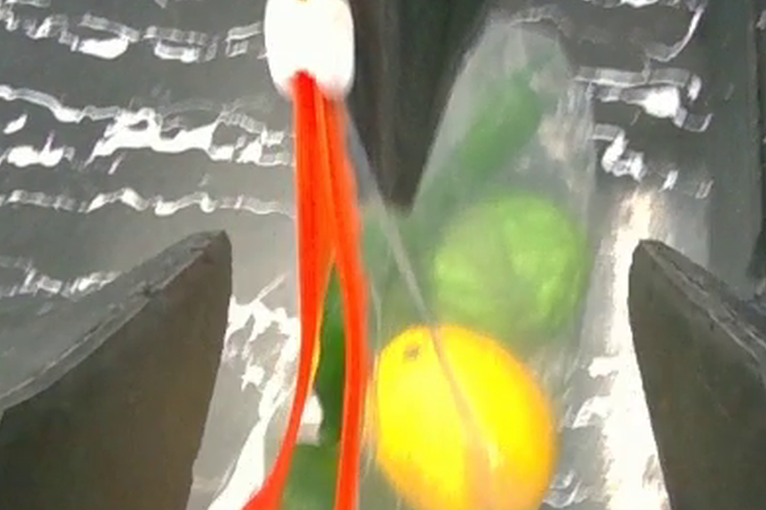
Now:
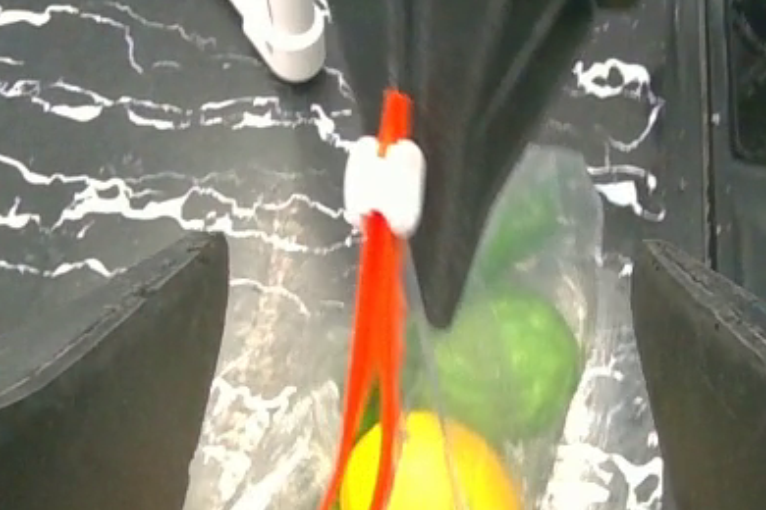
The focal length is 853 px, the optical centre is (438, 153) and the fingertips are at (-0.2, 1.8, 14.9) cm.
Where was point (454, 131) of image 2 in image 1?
out of view
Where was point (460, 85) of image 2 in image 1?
out of view
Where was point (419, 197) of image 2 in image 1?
[352, 57]
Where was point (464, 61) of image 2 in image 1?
out of view
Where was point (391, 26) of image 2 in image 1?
out of view
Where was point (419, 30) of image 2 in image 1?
out of view
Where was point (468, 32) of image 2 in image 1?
out of view
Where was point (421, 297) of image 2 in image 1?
[371, 169]
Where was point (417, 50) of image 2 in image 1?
out of view
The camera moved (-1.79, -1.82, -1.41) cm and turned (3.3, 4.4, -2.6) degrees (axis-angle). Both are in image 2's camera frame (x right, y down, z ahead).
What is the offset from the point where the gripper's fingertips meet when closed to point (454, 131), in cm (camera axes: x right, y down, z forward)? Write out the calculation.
In image 1: out of view, so can't triangulate
Depth by eye ≈ 15.3 cm
Right of the camera = (x - centre x) × depth / focal length = (454 - 438) × 15.3 / 853 = 0.3 cm
Down from the camera = (y - centre y) × depth / focal length = (131 - 153) × 15.3 / 853 = -0.4 cm
From the fingertips = (right, down, depth) - fingertips = (0.3, -0.4, 15.3) - (-0.2, 1.8, 14.9) = (0.5, -2.2, 0.4) cm
Would closing now pinch that exact spot? no
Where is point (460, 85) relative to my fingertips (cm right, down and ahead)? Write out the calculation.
In image 1: out of view, so can't triangulate
Depth by eye ≈ 14.9 cm
Right of the camera = (x - centre x) × depth / focal length = (460 - 438) × 14.9 / 853 = 0.4 cm
Down from the camera = (y - centre y) × depth / focal length = (85 - 153) × 14.9 / 853 = -1.2 cm
From the fingertips = (right, down, depth) - fingertips = (0.4, -1.2, 14.9) - (-0.2, 1.8, 14.9) = (0.6, -3.0, 0.0) cm
Would closing now pinch that exact spot? no
